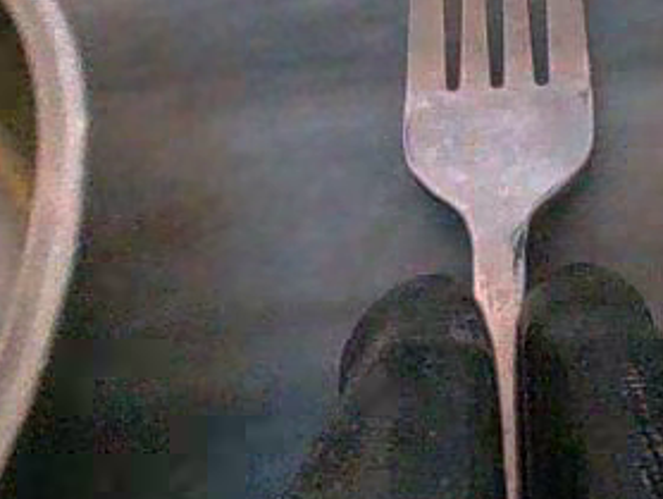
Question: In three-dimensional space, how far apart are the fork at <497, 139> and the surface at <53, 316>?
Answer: About 5.9cm

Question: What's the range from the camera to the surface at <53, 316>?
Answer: About 8.1cm

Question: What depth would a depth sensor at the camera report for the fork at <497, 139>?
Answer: About 11.7cm

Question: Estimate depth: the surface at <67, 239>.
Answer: About 8.8cm

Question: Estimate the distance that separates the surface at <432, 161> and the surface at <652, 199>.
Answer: About 2.7cm

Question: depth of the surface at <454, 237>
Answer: About 11.5cm

